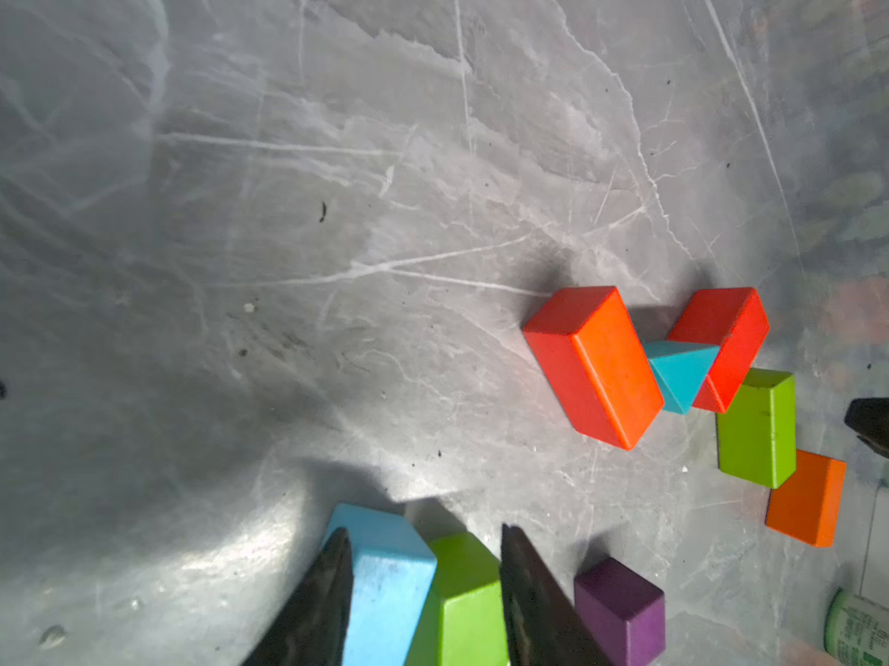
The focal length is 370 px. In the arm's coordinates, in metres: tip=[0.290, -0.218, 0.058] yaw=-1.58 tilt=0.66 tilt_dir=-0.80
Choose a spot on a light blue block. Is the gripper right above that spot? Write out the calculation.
Light blue block: at (393, 560)
Where the gripper would land: (378, 480)
Gap right in the image ≈ -0.008 m, ignoring height (the point only appears right of the landing spot because of the viewpoint)
Gap up in the image ≈ -0.007 m
Image right, in the arm's axes = (cos(yaw), sin(yaw)) = (cos(-1.58), sin(-1.58)) = (-0.009, -1.000)
Image up, in the arm's axes = (-sin(yaw), cos(yaw)) = (1.000, -0.009)
Move = gap right · image right + gap up · image up = -0.008 · (-0.009, -1.000) + (-0.007) · (1.000, -0.009) = (-0.007, 0.008) m
Target = tip + move = (0.290, -0.218) + (-0.007, 0.008) = (0.283, -0.210) m
Distance to move = √((-0.007)² + 0.008²) = 0.011 m
Lined up (within 0.02 m)? 0.011 < 0.02, so yes
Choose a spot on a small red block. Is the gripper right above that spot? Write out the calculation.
Small red block: at (582, 338)
Where the gripper would land: (378, 480)
Gap right in the image ≈ 0.069 m
Gap up in the image ≈ 0.048 m
Image right, in the arm's axes = (cos(yaw), sin(yaw)) = (cos(-1.58), sin(-1.58)) = (-0.009, -1.000)
Image up, in the arm's axes = (-sin(yaw), cos(yaw)) = (1.000, -0.009)
Move = gap right · image right + gap up · image up = 0.069 · (-0.009, -1.000) + 0.048 · (1.000, -0.009) = (0.047, -0.069) m
Target = tip + move = (0.290, -0.218) + (0.047, -0.069) = (0.337, -0.287) m
Distance to move = √(0.047² + (-0.069)²) = 0.083 m
Lined up (within 0.02 m)? 0.083 ≥ 0.02, so no
